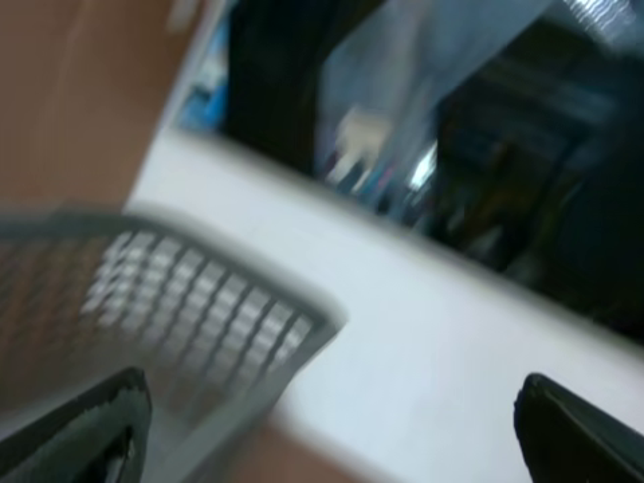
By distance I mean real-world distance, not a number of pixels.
<question>Please compute the straight-line distance between the point at column 558, row 313 and the point at column 368, row 358. No need to be exact. Tell me briefly.</question>
<answer>31cm</answer>
<question>Please compute the straight-line distance between the point at column 636, row 325 and the point at column 431, row 199. No need to be exact. Tell me briefly.</question>
<answer>39cm</answer>
<question>Please compute the straight-line distance between the point at column 164, row 211 and the point at column 553, row 230. No need to be exact. Tell me briefly.</question>
<answer>67cm</answer>
<question>Find the depth of the point at column 558, row 313. No need to be exact. Answer in a sentence.</question>
<answer>It's about 68cm away.</answer>
<question>depth from camera for the point at column 368, row 358
No need to be exact. Tell me briefly.</question>
<answer>Maybe 72cm.</answer>
